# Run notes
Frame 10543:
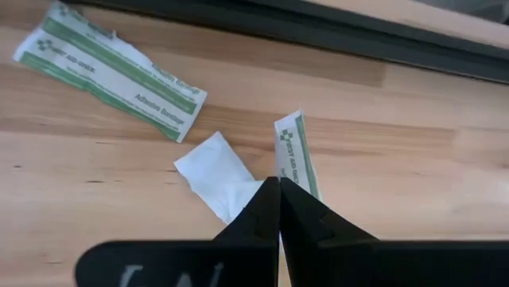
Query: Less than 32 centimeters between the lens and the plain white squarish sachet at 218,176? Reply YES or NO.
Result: YES
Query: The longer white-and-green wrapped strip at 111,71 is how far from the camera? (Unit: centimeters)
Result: 13.1 centimeters
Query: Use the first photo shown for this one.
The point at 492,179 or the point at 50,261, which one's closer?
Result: the point at 50,261
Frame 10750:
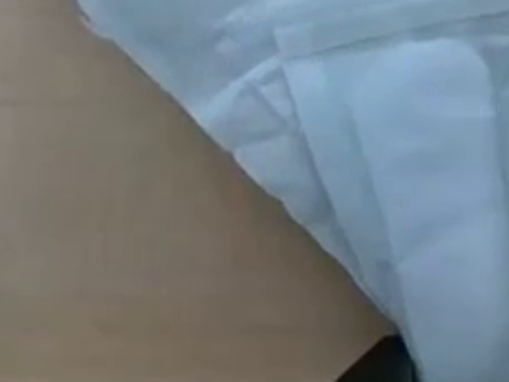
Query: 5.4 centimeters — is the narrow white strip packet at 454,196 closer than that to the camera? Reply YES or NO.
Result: NO
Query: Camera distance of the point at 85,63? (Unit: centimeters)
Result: 9.3 centimeters
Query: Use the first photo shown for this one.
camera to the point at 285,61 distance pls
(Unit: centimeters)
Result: 14.8 centimeters
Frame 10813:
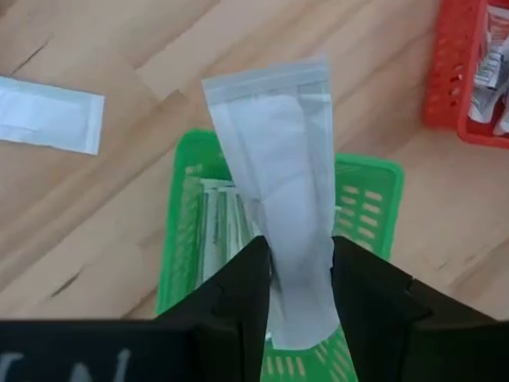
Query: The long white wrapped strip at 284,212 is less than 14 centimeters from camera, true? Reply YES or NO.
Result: YES
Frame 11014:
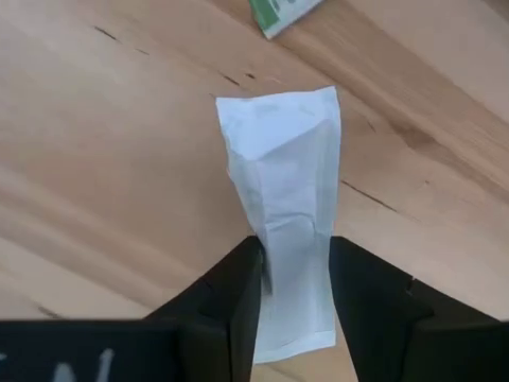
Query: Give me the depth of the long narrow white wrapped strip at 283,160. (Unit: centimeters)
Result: 10.4 centimeters
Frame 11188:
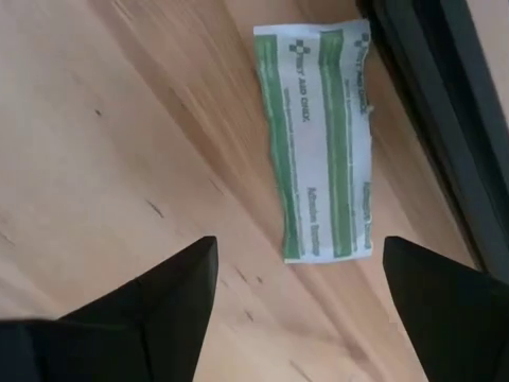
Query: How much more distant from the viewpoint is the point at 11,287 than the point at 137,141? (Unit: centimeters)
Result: 2.4 centimeters
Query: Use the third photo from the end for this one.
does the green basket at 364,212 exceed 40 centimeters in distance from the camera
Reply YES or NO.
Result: NO
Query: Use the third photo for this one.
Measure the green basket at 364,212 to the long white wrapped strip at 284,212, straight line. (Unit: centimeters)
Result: 10.8 centimeters
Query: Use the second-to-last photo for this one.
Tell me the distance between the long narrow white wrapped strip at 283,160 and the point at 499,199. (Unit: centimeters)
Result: 8.8 centimeters
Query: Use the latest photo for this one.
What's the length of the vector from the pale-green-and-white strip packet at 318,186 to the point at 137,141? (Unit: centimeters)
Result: 6.2 centimeters
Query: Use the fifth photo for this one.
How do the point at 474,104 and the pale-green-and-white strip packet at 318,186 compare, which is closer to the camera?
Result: the point at 474,104
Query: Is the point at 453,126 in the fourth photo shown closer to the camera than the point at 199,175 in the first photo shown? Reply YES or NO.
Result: YES
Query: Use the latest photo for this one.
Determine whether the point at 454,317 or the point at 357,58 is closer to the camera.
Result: the point at 454,317
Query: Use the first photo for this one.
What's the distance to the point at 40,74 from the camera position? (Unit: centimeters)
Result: 12.5 centimeters
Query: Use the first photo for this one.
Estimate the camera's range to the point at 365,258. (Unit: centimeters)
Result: 3.8 centimeters
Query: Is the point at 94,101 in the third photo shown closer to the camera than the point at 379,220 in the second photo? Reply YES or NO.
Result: NO
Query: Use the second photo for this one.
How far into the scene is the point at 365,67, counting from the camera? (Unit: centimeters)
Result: 8.4 centimeters
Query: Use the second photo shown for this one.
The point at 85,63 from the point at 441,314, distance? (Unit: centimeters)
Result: 5.4 centimeters
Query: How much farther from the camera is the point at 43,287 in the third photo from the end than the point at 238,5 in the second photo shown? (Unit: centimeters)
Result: 12.8 centimeters
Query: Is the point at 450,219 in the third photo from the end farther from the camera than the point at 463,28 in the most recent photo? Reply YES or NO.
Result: YES
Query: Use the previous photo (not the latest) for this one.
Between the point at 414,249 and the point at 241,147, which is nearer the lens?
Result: the point at 241,147
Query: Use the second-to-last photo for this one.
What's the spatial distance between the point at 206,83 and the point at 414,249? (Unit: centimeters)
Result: 10.0 centimeters
